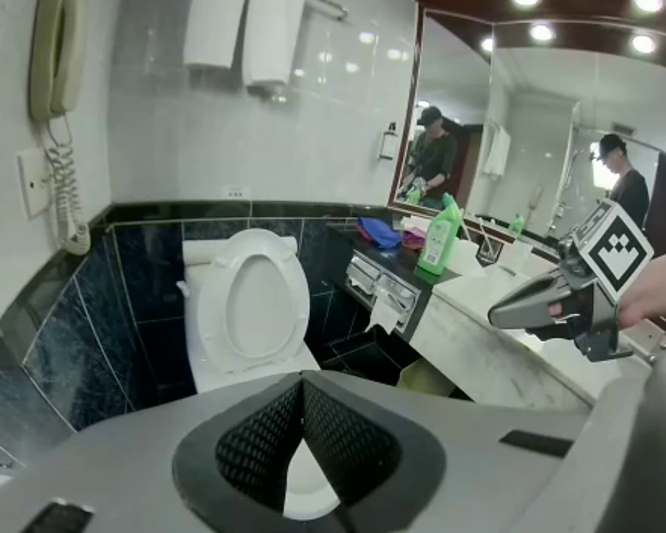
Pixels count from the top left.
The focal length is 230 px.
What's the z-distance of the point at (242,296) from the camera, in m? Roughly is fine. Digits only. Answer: 0.65
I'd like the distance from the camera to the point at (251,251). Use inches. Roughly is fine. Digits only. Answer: 24
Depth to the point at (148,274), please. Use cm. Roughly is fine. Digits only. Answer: 65
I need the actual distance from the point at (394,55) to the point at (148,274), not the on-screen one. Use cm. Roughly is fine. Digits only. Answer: 137
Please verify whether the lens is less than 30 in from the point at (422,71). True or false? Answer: false
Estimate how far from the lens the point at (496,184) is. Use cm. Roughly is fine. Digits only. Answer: 190
